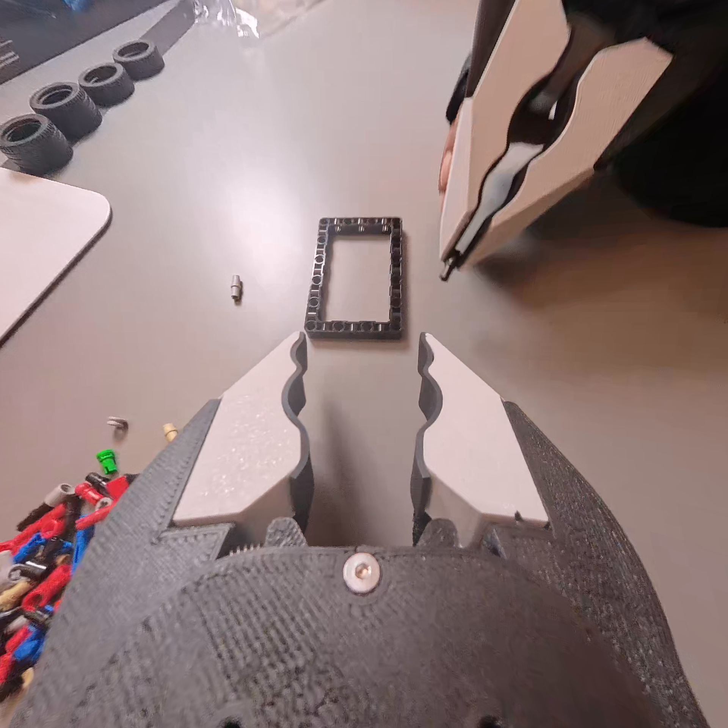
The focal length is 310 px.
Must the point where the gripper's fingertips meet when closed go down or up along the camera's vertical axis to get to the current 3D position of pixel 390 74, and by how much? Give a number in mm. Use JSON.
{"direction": "up", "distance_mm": 256}

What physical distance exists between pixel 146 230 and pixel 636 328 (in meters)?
0.324

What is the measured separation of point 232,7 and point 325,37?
110 millimetres

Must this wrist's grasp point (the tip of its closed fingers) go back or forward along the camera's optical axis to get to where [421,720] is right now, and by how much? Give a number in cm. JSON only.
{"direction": "back", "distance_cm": 11.6}

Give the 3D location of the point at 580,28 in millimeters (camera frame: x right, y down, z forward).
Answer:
(92, -142, 130)

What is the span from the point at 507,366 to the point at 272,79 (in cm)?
34.5

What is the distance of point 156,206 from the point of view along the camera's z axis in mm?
230

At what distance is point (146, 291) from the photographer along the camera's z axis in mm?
200

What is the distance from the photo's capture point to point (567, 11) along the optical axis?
12.6 centimetres

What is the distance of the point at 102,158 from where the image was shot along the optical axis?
257 millimetres

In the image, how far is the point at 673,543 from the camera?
0.428 feet

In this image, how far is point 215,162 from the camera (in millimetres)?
248

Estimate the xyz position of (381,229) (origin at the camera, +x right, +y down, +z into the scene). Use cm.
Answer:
(1.2, -9.0, 20.6)

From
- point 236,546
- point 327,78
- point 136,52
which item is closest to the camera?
point 236,546

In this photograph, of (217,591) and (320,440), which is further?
(320,440)

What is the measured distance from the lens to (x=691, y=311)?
6.83 inches

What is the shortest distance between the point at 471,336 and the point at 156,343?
18.7cm

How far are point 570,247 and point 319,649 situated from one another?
0.777 feet

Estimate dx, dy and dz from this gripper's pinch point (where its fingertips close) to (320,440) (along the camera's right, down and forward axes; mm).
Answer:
(-22, 54, 4)

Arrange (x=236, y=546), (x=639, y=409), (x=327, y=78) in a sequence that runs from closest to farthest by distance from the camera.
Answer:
(x=236, y=546) → (x=639, y=409) → (x=327, y=78)

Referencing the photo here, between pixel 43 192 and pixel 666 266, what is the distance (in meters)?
0.443

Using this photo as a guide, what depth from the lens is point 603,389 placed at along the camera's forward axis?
159 mm

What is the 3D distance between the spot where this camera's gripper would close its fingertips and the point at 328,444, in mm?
58

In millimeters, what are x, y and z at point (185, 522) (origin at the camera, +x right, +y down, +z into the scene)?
(-36, 32, 61)

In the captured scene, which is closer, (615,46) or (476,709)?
(476,709)

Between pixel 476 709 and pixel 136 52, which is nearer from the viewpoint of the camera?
pixel 476 709

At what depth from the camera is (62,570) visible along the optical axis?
0.438 ft
